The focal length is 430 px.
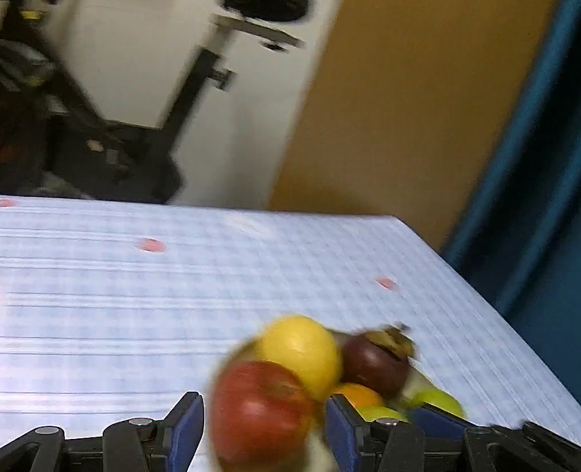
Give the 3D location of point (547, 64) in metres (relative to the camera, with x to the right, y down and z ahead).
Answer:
(0.404, -0.285, 0.546)

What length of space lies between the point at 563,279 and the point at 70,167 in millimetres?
1141

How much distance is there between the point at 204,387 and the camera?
272 millimetres

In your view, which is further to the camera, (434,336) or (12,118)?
(12,118)

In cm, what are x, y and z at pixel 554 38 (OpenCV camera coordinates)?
(41.7, -32.9, 52.9)

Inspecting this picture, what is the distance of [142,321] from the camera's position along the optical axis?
307mm

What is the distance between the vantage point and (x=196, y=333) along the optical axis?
1.037ft

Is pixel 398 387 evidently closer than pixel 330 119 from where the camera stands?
Yes

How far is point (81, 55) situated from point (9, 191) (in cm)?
48.2

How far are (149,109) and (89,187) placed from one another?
324mm

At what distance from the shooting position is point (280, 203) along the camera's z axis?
0.71 meters

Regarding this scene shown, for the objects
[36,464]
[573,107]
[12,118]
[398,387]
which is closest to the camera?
[36,464]

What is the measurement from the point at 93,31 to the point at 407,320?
4.082 ft

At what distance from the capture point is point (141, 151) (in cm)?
102.7

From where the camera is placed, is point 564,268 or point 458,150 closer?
point 564,268

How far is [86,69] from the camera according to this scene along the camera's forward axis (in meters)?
1.17

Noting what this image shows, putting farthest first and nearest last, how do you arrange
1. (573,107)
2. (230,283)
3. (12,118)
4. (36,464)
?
(12,118), (573,107), (230,283), (36,464)

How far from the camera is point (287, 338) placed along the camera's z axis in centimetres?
26.6

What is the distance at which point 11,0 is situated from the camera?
81.6 centimetres

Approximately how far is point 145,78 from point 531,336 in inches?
47.05

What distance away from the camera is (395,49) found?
1.893 ft

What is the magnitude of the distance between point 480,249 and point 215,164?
868 millimetres

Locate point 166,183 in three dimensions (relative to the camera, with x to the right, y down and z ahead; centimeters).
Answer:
(-31.9, -14.2, 107.6)
